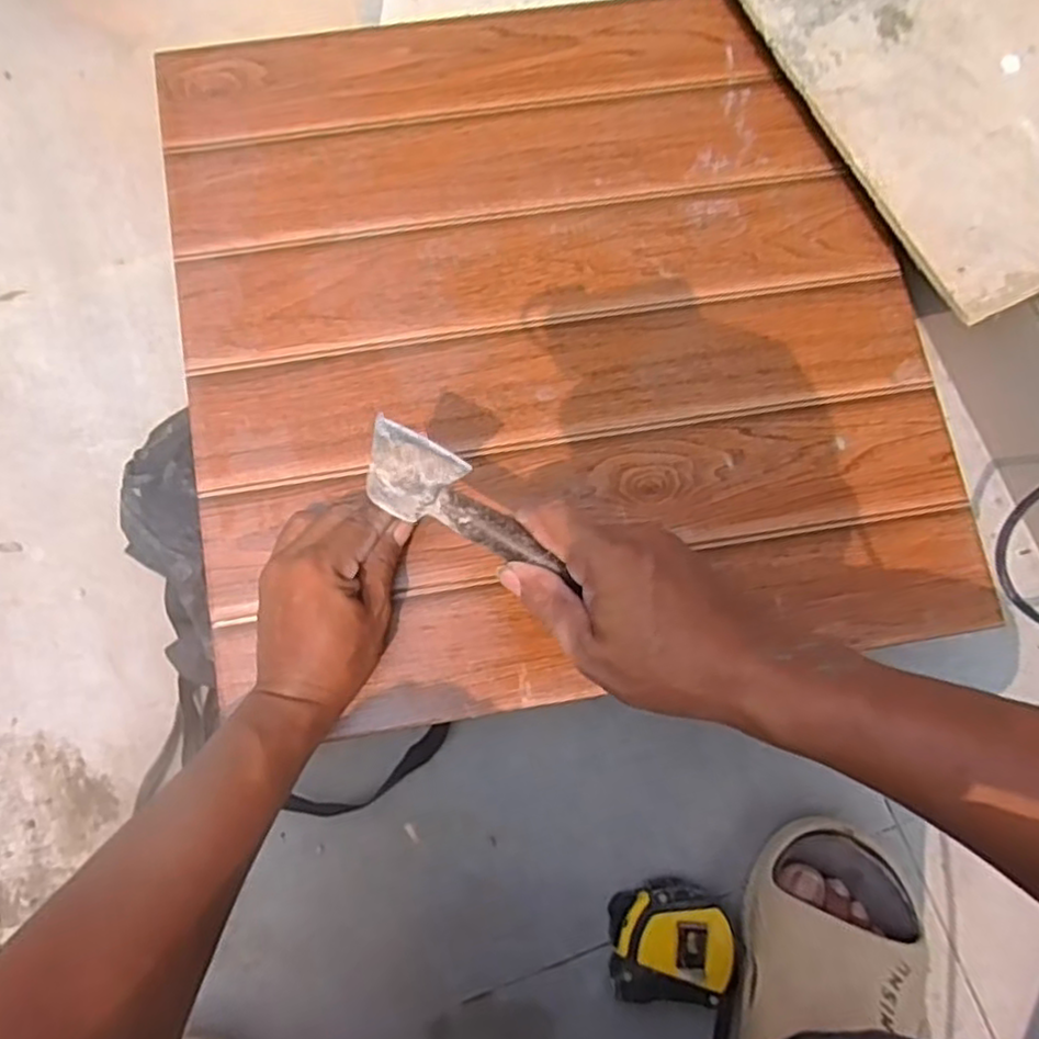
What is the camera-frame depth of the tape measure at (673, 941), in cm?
49.2
